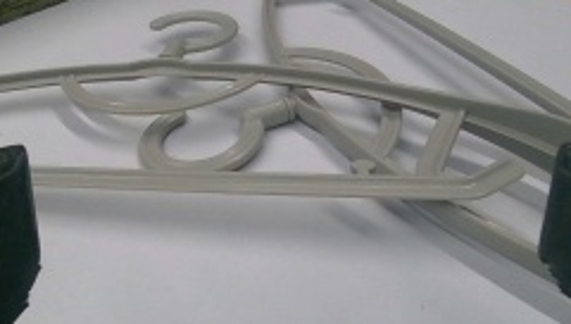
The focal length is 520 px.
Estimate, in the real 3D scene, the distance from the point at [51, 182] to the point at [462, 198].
6.8 in
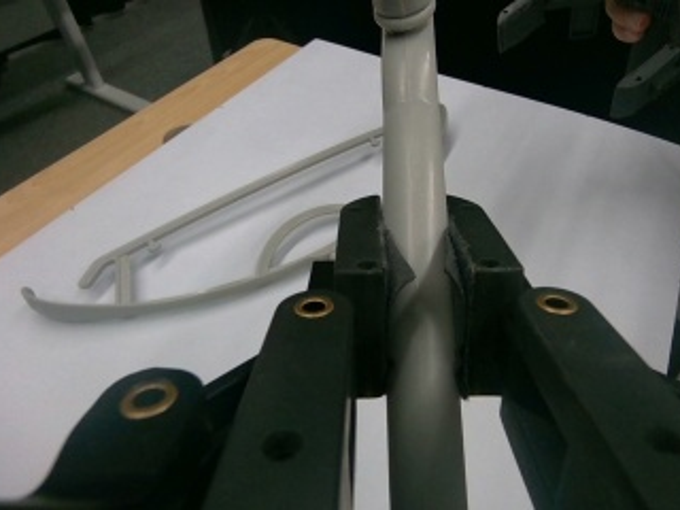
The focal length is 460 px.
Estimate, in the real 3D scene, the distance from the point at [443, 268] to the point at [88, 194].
18.7 in
